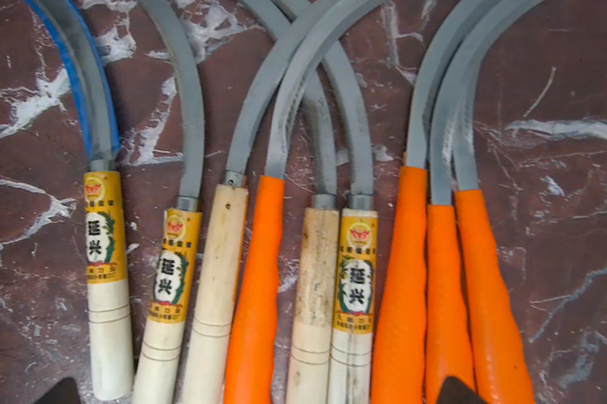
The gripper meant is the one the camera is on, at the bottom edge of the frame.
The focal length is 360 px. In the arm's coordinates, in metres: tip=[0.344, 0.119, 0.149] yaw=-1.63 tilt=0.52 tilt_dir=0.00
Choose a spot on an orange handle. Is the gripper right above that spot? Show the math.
Orange handle: at (256, 321)
Going straight down, the gripper lands at: (266, 294)
Error right in the image ≈ -0.006 m
Error up in the image ≈ -0.015 m
Image right, in the arm's axes = (cos(yaw), sin(yaw)) = (cos(-1.63), sin(-1.63)) = (-0.059, -0.998)
Image up, in the arm's axes = (-sin(yaw), cos(yaw)) = (0.998, -0.059)
Move = error right · image right + error up · image up = -0.006 · (-0.059, -0.998) + (-0.015) · (0.998, -0.059) = (-0.015, 0.007) m
Target = tip + move = (0.344, 0.119) + (-0.015, 0.007) = (0.329, 0.126) m
Length of the move = √((-0.015)² + 0.007²) = 0.017 m
Lined up (within 0.02 m)? 0.017 < 0.02, so yes
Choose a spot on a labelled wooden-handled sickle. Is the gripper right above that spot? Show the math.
Labelled wooden-handled sickle: at (182, 220)
Going straight down, the gripper lands at: (266, 294)
Error right in the image ≈ -0.051 m
Error up in the image ≈ 0.042 m
Image right, in the arm's axes = (cos(yaw), sin(yaw)) = (cos(-1.63), sin(-1.63)) = (-0.059, -0.998)
Image up, in the arm's axes = (-sin(yaw), cos(yaw)) = (0.998, -0.059)
Move = error right · image right + error up · image up = -0.051 · (-0.059, -0.998) + 0.042 · (0.998, -0.059) = (0.045, 0.048) m
Target = tip + move = (0.344, 0.119) + (0.045, 0.048) = (0.389, 0.167) m
Length of the move = √(0.045² + 0.048²) = 0.066 m
Lined up (within 0.02 m)? 0.066 ≥ 0.02, so no
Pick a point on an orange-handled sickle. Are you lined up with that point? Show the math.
Orange-handled sickle: at (450, 350)
Going straight down, the gripper lands at: (266, 294)
Error right in the image ≈ 0.108 m
Error up in the image ≈ -0.028 m
Image right, in the arm's axes = (cos(yaw), sin(yaw)) = (cos(-1.63), sin(-1.63)) = (-0.059, -0.998)
Image up, in the arm's axes = (-sin(yaw), cos(yaw)) = (0.998, -0.059)
Move = error right · image right + error up · image up = 0.108 · (-0.059, -0.998) + (-0.028) · (0.998, -0.059) = (-0.034, -0.106) m
Target = tip + move = (0.344, 0.119) + (-0.034, -0.106) = (0.310, 0.013) m
Length of the move = √((-0.034)² + (-0.106)²) = 0.111 m
Lined up (within 0.02 m)? 0.111 ≥ 0.02, so no
